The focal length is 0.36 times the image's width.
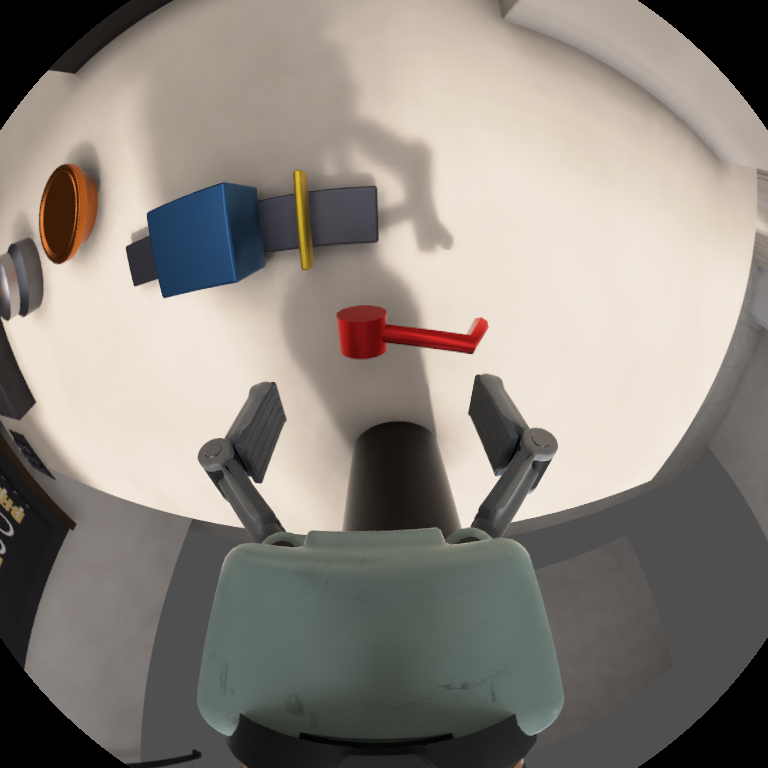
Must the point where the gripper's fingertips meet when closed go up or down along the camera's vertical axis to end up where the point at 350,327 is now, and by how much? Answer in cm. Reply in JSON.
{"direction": "up", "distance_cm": 3.3}

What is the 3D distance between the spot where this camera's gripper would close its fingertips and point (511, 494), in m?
0.081

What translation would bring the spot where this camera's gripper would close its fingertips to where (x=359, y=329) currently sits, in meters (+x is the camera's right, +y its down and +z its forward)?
(-0.008, -0.032, -0.007)

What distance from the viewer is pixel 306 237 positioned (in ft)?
0.442

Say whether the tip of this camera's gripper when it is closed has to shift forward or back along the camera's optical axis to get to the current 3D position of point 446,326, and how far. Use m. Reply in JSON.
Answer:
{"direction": "forward", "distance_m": 0.059}

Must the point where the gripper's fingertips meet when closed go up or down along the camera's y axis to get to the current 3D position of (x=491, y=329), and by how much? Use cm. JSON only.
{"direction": "up", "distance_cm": 4.8}

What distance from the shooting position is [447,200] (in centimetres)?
14.5

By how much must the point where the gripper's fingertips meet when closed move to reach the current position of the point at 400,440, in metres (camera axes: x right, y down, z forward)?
(0.017, 0.039, 0.086)

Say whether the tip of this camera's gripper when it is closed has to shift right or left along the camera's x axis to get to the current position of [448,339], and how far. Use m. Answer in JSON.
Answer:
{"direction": "right", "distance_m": 0.034}

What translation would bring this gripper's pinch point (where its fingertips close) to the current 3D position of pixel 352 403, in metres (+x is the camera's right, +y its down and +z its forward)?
(-0.023, 0.010, 0.097)

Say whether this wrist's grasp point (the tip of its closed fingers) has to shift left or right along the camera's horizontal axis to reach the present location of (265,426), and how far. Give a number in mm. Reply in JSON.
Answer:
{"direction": "left", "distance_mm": 48}

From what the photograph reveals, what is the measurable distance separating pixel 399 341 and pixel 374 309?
0.075ft

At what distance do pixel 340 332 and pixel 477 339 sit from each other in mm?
67

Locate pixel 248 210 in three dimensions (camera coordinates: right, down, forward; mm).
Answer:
(-75, -96, 120)

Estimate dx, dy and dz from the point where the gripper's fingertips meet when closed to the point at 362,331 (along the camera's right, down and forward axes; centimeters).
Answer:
(-0.6, -3.1, -0.7)

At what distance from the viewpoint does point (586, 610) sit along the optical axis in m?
2.537

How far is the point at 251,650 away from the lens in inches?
1.15

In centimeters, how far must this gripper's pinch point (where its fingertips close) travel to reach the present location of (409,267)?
9.3

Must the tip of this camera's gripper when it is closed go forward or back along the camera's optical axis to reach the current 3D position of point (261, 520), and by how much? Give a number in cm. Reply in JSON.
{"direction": "back", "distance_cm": 6.6}
